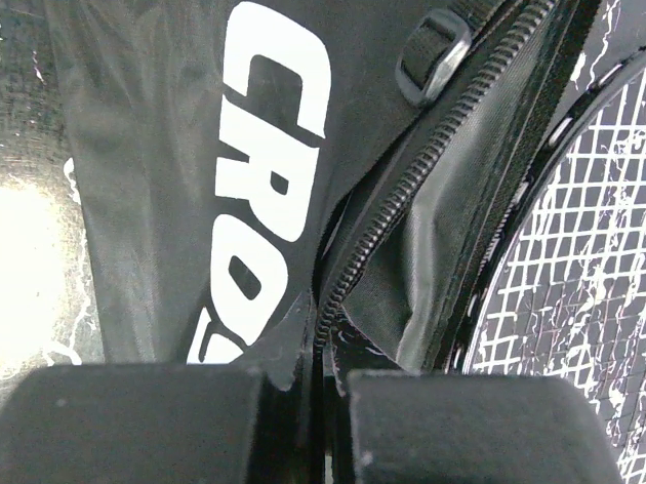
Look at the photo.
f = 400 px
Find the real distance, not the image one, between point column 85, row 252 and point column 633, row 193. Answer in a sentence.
The Euclidean distance from point column 85, row 252 to point column 633, row 193 measures 41.8 centimeters.
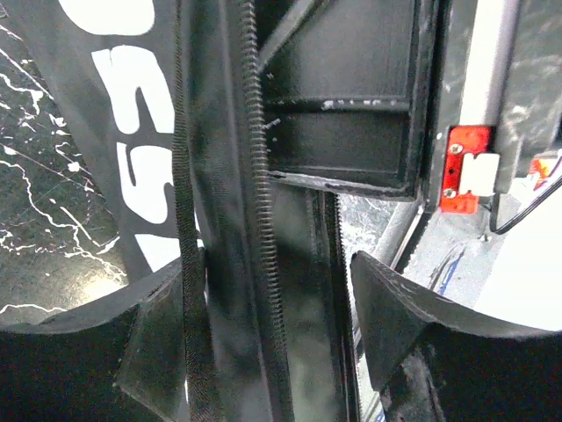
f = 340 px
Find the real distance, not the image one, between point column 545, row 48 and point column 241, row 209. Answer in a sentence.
The Euclidean distance from point column 545, row 48 to point column 241, row 209 measures 7.8 centimeters.
